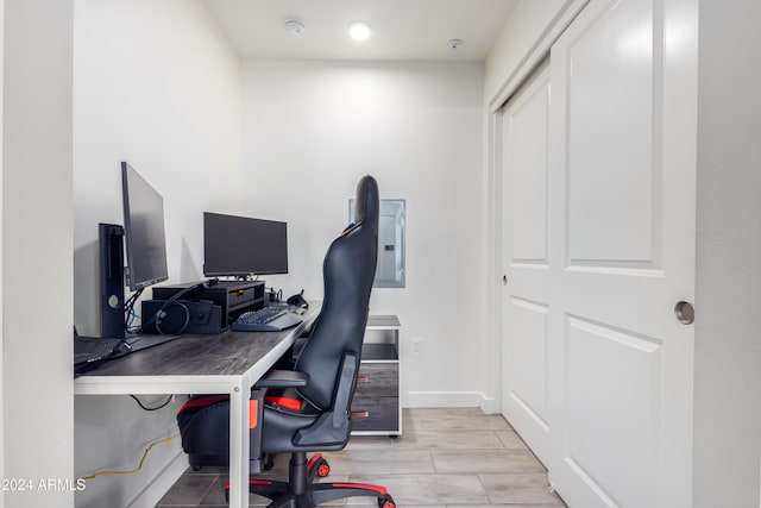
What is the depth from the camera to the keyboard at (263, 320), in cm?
139.6
